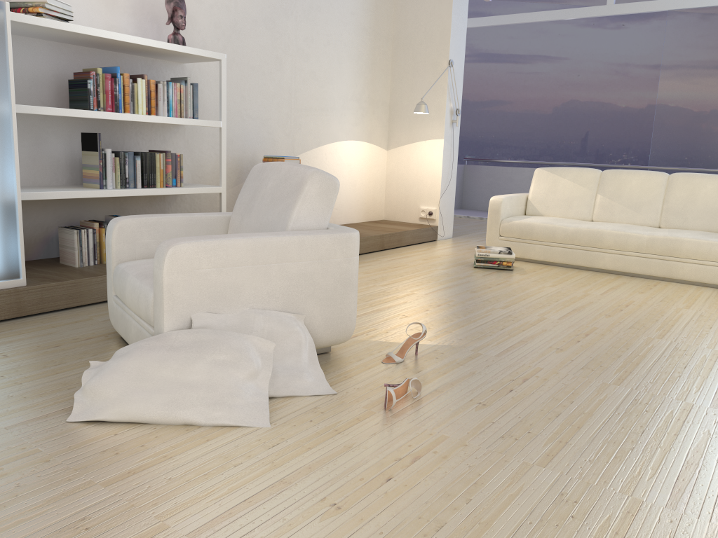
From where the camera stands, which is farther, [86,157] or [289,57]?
[289,57]

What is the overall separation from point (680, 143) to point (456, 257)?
3.82m

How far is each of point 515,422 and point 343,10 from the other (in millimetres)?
4955

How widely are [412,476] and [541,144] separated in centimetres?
1226

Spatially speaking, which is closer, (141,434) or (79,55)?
(141,434)

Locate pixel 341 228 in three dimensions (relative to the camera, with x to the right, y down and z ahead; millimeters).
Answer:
(-80, -181, 2788)

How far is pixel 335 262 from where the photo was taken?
2674mm

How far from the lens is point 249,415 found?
83.2 inches

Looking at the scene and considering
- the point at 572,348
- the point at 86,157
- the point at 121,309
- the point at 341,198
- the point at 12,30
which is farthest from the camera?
the point at 341,198

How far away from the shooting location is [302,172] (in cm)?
274

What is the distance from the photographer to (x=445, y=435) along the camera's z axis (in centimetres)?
209

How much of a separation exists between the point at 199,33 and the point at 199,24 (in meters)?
0.07

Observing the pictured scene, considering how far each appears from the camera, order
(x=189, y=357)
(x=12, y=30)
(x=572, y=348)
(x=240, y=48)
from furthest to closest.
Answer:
(x=240, y=48) → (x=12, y=30) → (x=572, y=348) → (x=189, y=357)

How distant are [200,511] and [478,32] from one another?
12.5 meters

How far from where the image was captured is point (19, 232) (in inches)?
125

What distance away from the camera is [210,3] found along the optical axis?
476 cm

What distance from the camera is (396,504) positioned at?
1664 mm

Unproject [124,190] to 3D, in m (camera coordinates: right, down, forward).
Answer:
(-1.46, -0.49, 3.88)

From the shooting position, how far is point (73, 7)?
3.92 meters

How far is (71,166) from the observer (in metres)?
4.06

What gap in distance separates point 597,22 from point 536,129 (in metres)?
2.43

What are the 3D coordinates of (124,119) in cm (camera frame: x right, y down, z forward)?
(-144, -92, 381)

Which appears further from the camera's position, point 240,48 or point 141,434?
point 240,48
